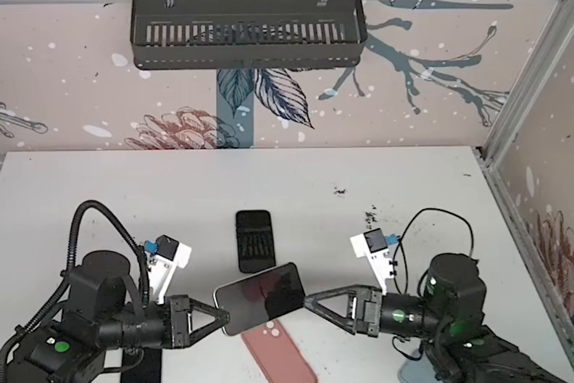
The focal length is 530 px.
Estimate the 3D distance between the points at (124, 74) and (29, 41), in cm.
19.6
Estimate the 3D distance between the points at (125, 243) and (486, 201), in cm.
84.3
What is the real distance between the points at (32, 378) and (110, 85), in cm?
72.8
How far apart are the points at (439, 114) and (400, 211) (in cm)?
25.2
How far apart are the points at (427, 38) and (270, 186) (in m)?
0.44
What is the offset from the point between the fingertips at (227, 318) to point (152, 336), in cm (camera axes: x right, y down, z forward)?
-9.6, 0.8, -7.2
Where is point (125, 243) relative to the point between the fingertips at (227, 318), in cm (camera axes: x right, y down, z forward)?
-13.8, -10.6, -2.3
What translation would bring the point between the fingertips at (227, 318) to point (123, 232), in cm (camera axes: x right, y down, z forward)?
-14.0, -12.1, -2.5
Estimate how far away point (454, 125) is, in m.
1.22
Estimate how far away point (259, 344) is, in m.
0.92
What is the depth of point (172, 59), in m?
0.93
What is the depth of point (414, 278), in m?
1.01
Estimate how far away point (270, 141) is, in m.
1.25
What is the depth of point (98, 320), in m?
0.60
